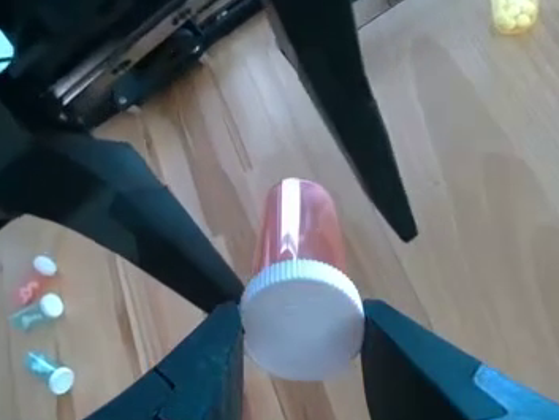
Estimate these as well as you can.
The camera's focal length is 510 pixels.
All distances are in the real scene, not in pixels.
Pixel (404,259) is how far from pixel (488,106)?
94 millimetres or so.
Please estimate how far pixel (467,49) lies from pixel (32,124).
251 millimetres or so.
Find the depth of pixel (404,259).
About 280 millimetres from the camera.
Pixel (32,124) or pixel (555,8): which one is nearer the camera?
Should be pixel (32,124).
